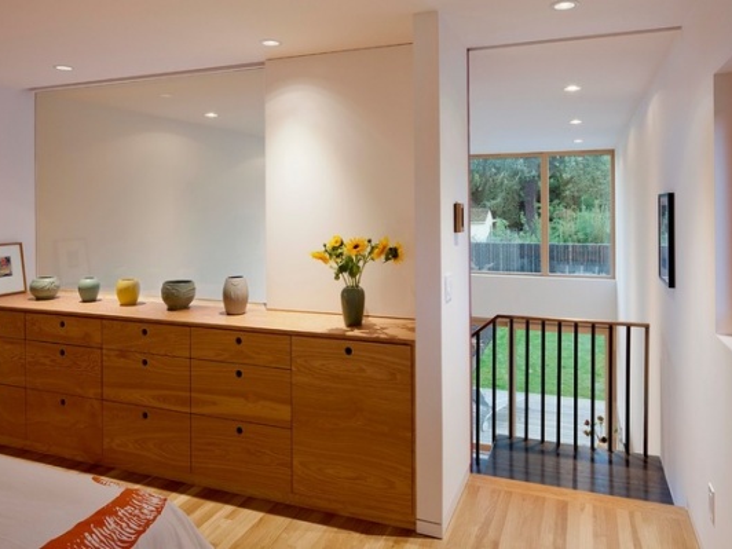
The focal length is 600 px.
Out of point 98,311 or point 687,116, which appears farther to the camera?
point 98,311

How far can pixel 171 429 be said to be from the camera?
10.6 ft

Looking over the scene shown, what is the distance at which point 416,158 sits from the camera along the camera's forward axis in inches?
103

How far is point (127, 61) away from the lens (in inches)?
134

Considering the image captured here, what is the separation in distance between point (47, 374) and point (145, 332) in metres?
0.82

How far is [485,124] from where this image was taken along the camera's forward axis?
5820mm

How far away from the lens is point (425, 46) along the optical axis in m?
2.56

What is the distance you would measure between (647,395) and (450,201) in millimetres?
2561

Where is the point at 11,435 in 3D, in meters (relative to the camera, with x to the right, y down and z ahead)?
(-2.18, 0.99, 3.75)

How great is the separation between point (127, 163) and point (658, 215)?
343 cm

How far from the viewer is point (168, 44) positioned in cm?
309

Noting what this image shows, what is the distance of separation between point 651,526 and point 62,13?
3493 mm

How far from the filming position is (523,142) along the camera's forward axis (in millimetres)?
7208

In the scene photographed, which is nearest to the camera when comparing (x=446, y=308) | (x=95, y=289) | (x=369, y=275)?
(x=446, y=308)

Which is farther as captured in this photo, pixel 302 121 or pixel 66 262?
pixel 66 262

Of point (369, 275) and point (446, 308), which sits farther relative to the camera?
point (369, 275)

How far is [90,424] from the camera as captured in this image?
3471mm

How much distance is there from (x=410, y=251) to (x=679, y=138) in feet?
4.79

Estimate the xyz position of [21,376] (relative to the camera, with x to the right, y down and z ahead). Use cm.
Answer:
(-208, 61, 367)

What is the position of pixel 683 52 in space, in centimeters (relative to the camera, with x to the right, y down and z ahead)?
(151, -105, 282)

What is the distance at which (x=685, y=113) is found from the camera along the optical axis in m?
2.80

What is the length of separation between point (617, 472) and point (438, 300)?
71.1 inches

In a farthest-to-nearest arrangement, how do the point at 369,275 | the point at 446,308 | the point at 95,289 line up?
the point at 95,289 > the point at 369,275 > the point at 446,308
